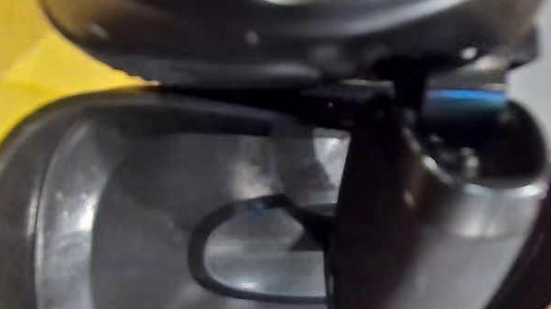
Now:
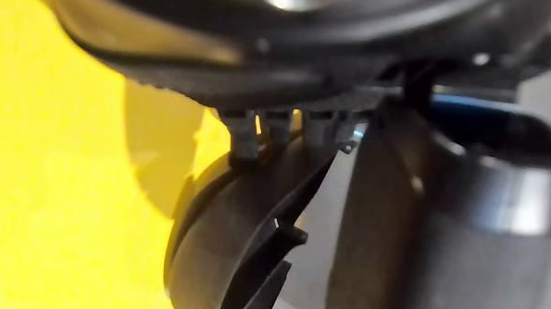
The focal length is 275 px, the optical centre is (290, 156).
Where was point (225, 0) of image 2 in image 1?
moved
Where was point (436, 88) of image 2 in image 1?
moved
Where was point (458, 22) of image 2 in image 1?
on the gripper
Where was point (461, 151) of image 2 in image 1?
on the gripper
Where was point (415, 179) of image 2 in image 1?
on the gripper
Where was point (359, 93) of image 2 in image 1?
on the gripper
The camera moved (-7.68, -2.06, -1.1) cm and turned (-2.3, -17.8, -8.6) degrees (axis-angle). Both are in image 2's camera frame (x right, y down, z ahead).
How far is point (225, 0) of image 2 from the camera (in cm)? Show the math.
Match in image 1: it moved, so can't triangulate
Depth by eye ≈ 4.3 cm
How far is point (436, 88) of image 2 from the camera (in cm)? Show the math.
Match in image 1: it moved, so can't triangulate
Depth by eye ≈ 5.2 cm
